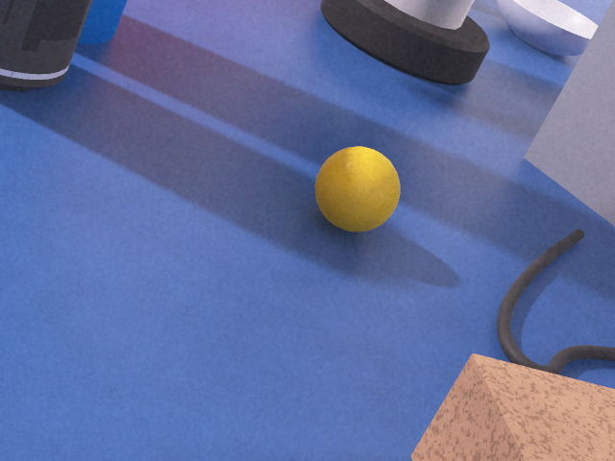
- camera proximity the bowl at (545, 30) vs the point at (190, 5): point at (190, 5)
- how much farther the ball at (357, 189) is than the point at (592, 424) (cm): 15.2
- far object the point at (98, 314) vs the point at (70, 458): point at (98, 314)
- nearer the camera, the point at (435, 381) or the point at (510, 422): point at (510, 422)
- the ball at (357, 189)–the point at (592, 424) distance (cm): 19.1
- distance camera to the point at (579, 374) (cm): 56.7
